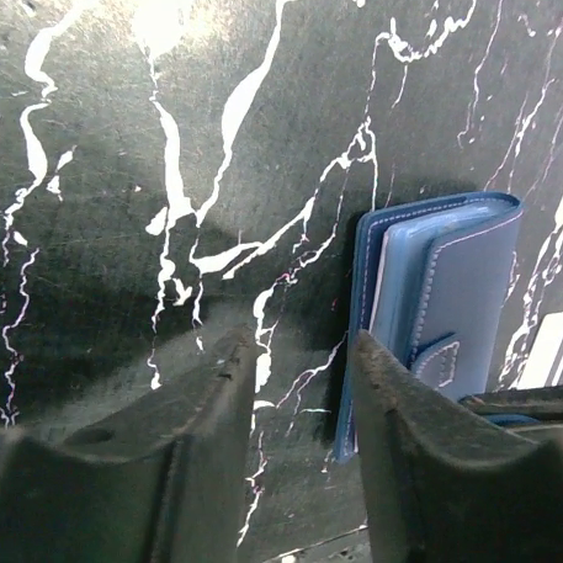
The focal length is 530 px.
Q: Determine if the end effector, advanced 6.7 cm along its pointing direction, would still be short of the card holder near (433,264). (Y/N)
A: N.
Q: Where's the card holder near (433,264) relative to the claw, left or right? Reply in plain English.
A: In the photo, the card holder near (433,264) is found to the right of the gripper.
